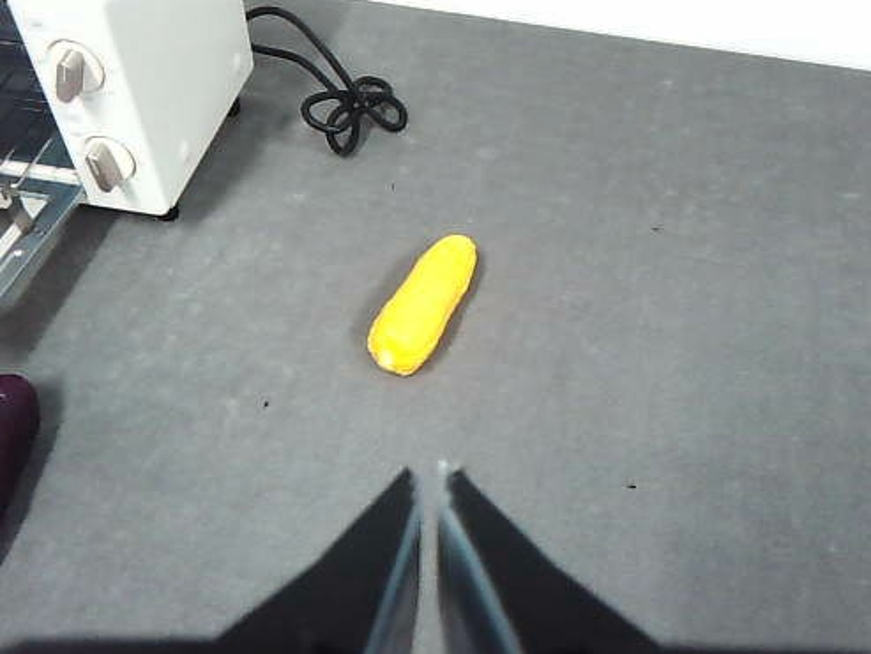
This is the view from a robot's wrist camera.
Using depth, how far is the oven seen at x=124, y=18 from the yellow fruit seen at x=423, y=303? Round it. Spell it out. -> Ten inches
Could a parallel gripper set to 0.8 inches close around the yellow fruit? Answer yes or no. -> No
